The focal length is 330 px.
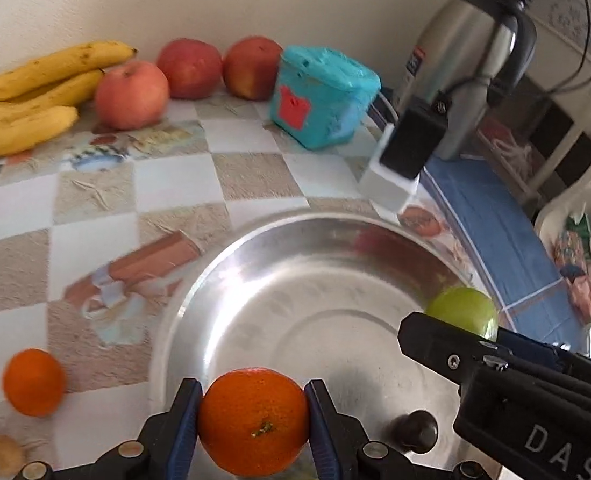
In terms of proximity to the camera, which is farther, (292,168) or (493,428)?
(292,168)

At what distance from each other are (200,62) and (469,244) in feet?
1.07

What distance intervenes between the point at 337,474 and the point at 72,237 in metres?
0.21

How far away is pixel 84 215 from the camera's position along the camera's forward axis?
0.664 ft

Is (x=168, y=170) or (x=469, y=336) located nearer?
(x=469, y=336)

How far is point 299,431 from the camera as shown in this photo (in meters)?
0.09

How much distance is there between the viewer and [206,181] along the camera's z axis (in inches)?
9.86

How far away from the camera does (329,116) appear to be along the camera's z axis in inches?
11.21

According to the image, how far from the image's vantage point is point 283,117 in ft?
1.03

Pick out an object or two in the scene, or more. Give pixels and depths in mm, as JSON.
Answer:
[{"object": "teal box", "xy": [321, 97], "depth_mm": 270}, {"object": "steel bowl", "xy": [190, 298], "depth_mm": 173}, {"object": "checkered tablecloth", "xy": [179, 180], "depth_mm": 245}, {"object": "steel kettle", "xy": [467, 67], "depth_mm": 323}]

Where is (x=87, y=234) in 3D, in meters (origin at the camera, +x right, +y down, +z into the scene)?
(-0.141, -0.009, 0.194)

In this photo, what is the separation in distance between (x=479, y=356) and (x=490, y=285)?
0.23m

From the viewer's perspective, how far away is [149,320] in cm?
17.3

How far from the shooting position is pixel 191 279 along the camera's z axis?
176 mm

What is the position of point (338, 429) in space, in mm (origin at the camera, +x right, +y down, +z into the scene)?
(14, 53, 83)

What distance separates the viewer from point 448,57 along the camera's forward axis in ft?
1.07

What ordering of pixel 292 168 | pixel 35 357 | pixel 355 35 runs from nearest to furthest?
pixel 35 357 → pixel 292 168 → pixel 355 35

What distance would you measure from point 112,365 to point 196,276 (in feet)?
0.23
